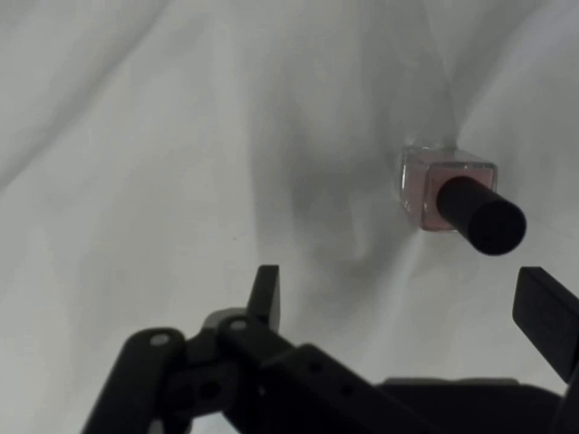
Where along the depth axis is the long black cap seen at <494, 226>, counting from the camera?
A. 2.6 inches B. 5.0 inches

B

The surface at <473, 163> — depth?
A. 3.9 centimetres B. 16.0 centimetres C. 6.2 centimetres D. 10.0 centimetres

B

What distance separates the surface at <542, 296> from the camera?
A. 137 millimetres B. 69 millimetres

A

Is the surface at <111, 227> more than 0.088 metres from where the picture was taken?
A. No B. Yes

B

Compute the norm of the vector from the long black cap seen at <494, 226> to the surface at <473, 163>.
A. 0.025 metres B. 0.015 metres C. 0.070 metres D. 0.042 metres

D

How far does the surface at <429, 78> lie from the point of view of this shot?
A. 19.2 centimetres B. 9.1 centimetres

A

